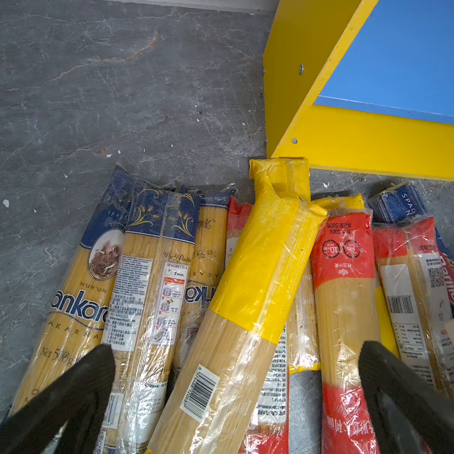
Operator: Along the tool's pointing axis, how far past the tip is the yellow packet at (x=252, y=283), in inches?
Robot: approximately 5.8 in
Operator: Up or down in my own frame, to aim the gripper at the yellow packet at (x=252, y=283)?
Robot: down
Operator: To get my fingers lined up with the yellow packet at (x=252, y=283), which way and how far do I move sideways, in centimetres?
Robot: right: 1.8 cm
